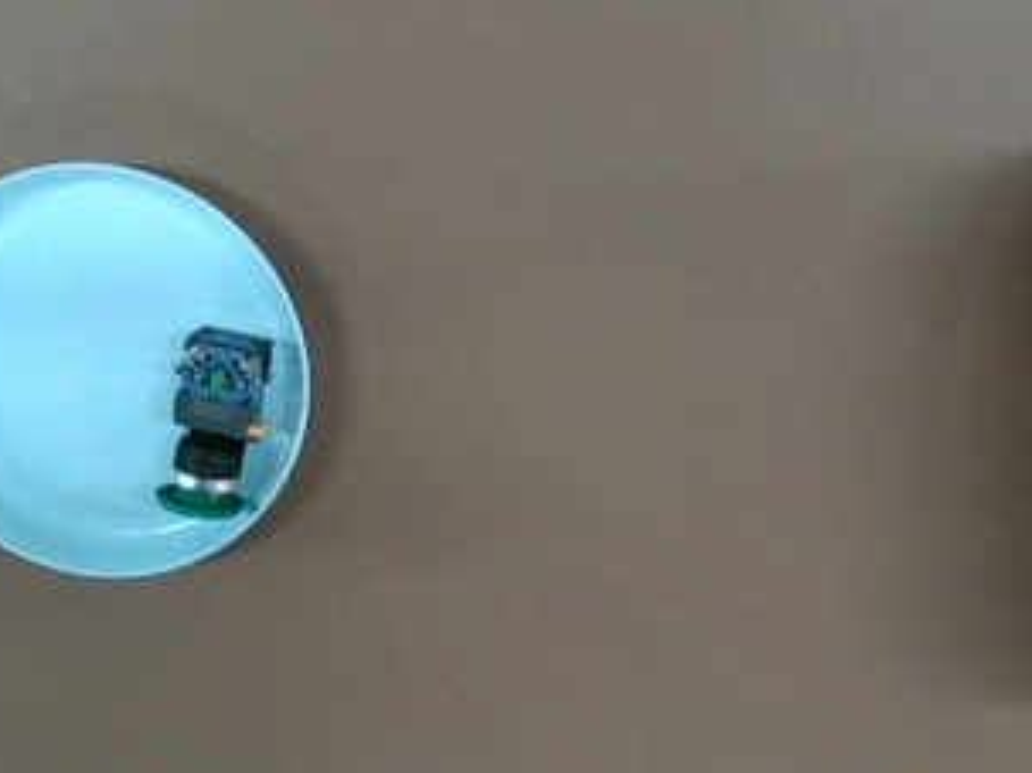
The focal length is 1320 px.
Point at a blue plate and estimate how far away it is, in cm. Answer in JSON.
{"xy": [45, 311], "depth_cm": 57.6}
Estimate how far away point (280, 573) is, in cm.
60.1
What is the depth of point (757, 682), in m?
0.605
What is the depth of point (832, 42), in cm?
54.5
